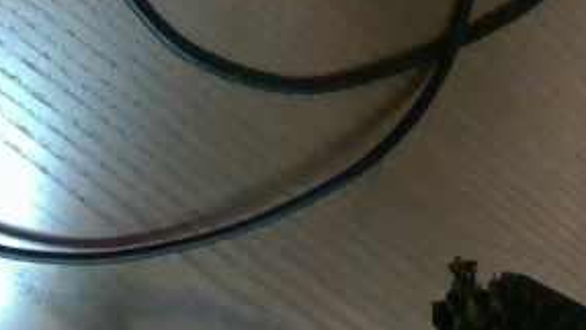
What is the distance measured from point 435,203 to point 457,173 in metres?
0.015

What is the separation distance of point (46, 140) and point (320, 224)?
10.9 centimetres

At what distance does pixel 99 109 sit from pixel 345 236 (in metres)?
0.108

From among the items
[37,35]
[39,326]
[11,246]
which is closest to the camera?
[37,35]

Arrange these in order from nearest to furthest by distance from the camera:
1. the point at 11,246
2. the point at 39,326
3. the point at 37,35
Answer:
the point at 37,35, the point at 11,246, the point at 39,326

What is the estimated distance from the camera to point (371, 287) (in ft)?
0.934

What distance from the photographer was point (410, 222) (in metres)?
0.276

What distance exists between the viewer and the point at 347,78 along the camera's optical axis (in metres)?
0.243

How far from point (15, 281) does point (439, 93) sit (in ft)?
0.570

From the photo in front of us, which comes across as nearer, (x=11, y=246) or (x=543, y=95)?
(x=11, y=246)

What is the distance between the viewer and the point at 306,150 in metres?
0.252

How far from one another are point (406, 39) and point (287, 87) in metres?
0.045

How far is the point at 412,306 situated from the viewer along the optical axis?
0.293 m

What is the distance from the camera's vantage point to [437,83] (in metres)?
0.248

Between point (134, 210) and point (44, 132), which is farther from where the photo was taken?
point (134, 210)

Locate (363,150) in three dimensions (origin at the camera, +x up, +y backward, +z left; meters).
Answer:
(0.006, -0.258, -0.025)

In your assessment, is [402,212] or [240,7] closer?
[240,7]

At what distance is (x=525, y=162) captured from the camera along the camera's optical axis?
0.905ft

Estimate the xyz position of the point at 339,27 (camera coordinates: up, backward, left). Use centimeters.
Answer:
(4.8, -23.5, -1.5)

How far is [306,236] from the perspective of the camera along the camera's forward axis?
0.268 meters

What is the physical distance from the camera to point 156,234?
0.828ft

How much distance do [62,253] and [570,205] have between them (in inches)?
7.79

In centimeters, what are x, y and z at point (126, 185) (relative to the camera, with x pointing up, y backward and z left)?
(-0.8, -24.1, 6.1)
